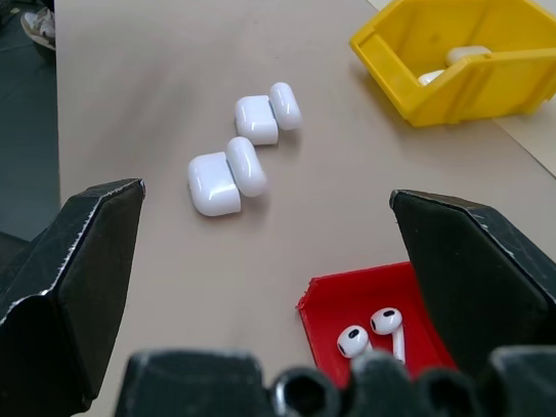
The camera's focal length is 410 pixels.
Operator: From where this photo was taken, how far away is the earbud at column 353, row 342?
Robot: 21 cm.
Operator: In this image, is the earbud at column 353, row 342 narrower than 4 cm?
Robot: Yes.
